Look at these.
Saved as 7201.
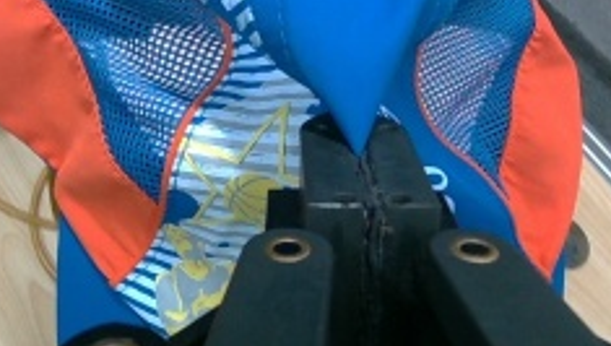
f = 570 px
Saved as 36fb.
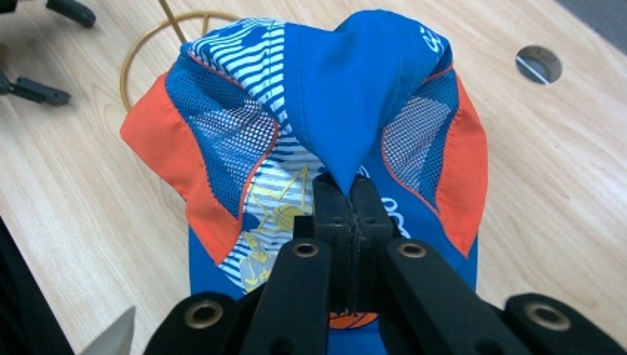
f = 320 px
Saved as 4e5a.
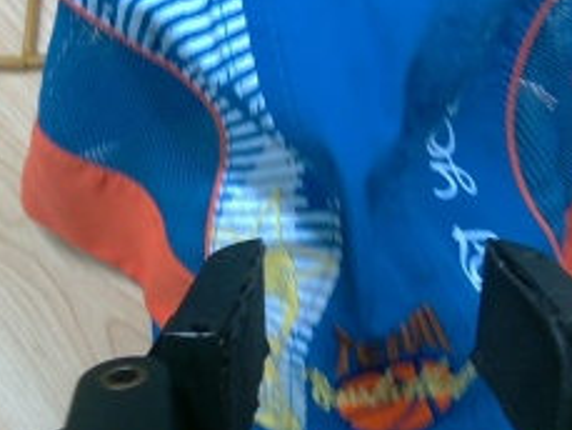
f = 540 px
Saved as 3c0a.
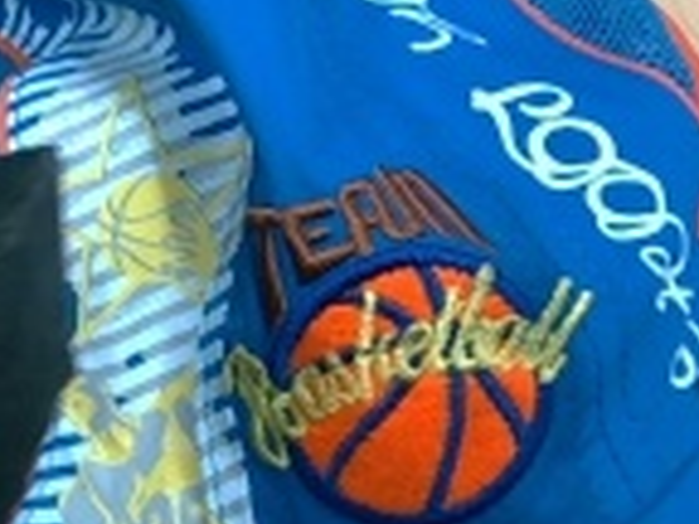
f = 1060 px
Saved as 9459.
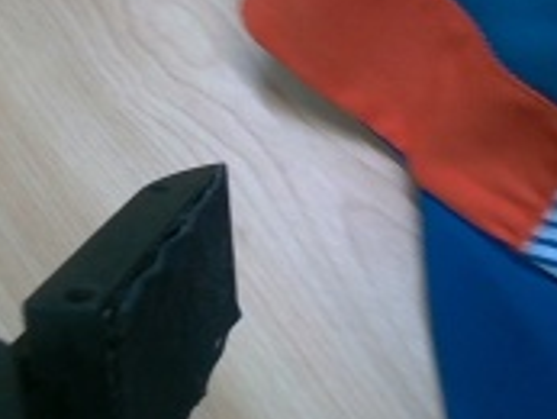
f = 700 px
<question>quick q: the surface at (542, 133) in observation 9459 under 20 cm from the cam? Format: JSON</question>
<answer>{"value": true}</answer>
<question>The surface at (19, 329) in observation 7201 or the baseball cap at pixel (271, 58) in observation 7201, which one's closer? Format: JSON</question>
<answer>{"value": "baseball cap at pixel (271, 58) in observation 7201"}</answer>
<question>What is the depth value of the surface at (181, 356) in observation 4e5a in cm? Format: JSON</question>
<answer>{"value_cm": 7.1}</answer>
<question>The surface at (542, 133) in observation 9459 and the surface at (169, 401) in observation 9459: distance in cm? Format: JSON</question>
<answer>{"value_cm": 10.5}</answer>
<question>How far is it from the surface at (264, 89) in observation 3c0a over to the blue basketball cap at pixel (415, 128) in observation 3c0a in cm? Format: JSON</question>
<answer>{"value_cm": 2.4}</answer>
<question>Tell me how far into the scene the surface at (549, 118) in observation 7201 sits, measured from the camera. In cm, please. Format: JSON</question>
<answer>{"value_cm": 15.2}</answer>
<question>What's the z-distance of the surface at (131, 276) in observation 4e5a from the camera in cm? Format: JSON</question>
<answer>{"value_cm": 20.0}</answer>
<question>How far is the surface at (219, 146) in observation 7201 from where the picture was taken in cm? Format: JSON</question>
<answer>{"value_cm": 12.8}</answer>
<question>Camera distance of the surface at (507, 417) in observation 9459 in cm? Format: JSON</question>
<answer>{"value_cm": 15.0}</answer>
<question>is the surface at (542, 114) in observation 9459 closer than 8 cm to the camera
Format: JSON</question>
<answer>{"value": false}</answer>
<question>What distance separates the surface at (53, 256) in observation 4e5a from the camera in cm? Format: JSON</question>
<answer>{"value_cm": 20.8}</answer>
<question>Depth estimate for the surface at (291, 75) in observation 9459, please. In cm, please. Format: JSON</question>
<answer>{"value_cm": 18.5}</answer>
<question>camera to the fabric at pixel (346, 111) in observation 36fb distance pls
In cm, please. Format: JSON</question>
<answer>{"value_cm": 11.5}</answer>
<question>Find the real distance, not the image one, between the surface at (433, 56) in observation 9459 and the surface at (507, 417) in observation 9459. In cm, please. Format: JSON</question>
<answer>{"value_cm": 8.2}</answer>
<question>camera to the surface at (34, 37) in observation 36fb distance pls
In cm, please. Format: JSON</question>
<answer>{"value_cm": 34.1}</answer>
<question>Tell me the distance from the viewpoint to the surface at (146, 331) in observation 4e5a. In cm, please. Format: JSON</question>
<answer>{"value_cm": 19.7}</answer>
